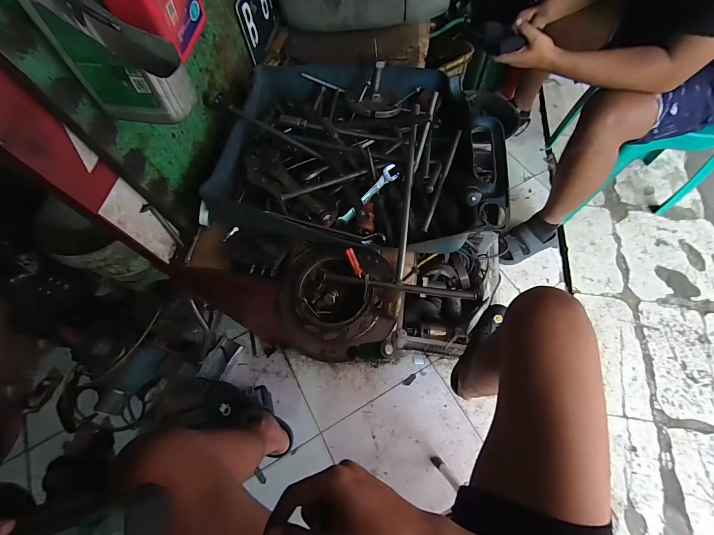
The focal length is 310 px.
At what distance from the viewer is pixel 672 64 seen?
0.659m

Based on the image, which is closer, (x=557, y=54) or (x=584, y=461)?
(x=584, y=461)

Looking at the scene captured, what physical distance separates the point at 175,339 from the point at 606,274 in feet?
5.283

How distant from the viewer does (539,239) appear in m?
1.117

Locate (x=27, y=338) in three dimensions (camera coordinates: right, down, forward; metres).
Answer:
(-1.203, 0.259, 1.128)

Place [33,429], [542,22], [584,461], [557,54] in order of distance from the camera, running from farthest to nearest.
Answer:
1. [33,429]
2. [542,22]
3. [557,54]
4. [584,461]

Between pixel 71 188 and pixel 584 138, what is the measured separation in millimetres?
1064

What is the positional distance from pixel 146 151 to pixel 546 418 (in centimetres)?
62.5

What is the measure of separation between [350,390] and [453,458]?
1.159 ft

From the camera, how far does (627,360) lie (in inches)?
42.17

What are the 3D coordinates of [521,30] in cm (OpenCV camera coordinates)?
(38.3, -55.1, 71.8)

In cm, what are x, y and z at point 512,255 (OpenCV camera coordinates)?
(56.9, -4.6, 113.2)

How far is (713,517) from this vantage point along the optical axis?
2.889 ft

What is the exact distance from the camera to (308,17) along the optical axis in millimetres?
709

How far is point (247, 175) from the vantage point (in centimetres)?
53.0

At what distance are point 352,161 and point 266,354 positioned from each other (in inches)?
31.05

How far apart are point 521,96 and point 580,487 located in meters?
1.481

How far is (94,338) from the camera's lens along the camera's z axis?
86.6cm

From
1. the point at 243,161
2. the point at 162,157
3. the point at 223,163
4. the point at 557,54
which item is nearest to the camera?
the point at 162,157

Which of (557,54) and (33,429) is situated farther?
(33,429)

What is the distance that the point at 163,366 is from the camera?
36.59 inches

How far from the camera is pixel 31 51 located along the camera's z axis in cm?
27.5

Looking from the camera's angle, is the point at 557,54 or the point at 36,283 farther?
the point at 36,283
